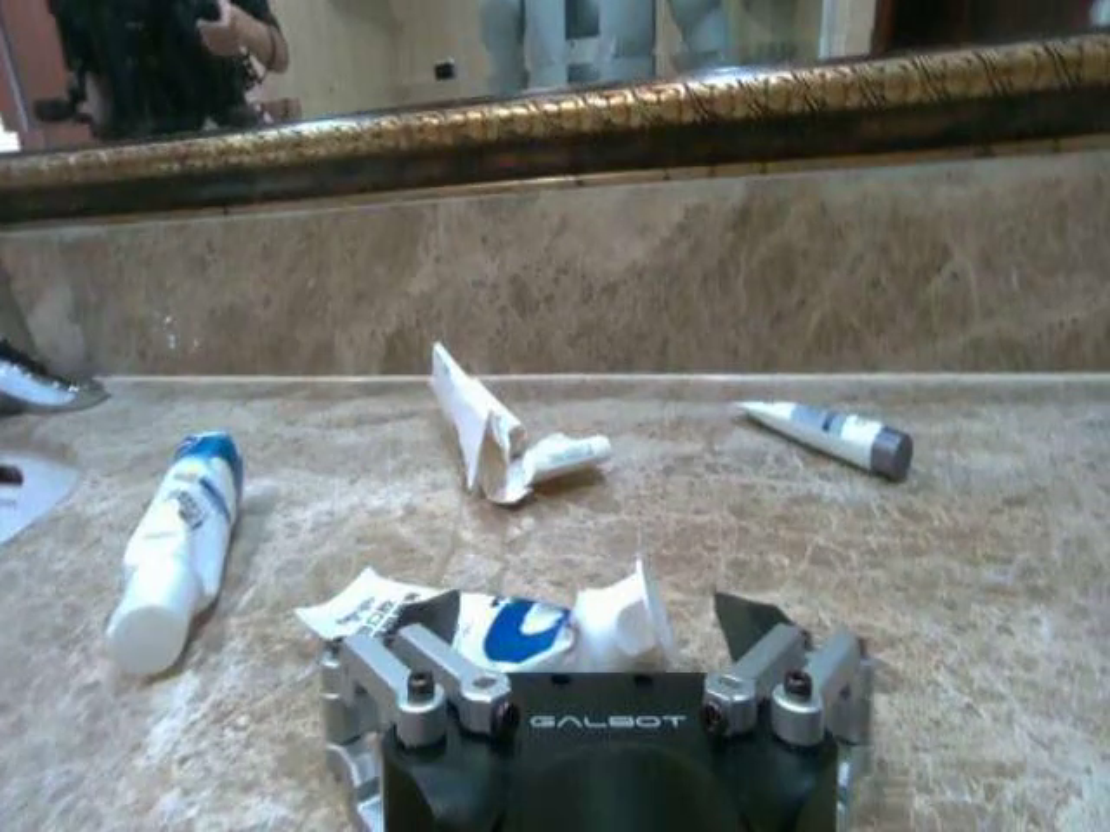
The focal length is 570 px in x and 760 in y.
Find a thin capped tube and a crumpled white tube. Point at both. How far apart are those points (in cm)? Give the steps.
Thin capped tube: pixel (824, 432), depth ≈ 34.8 cm
Crumpled white tube: pixel (495, 432), depth ≈ 33.0 cm
Gap in the image plane ≈ 20.2 cm
Depth gap = 34.8 - 33.0 = 1.8 cm
Straight-line distance = √(gap in the image plane² + depth gap²) = √(20.2² + 1.8²) = 20.3 cm
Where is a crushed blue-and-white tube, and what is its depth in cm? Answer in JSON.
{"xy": [529, 626], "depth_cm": 22.6}
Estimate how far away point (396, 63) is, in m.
2.284
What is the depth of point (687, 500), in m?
0.323
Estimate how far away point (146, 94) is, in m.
1.307
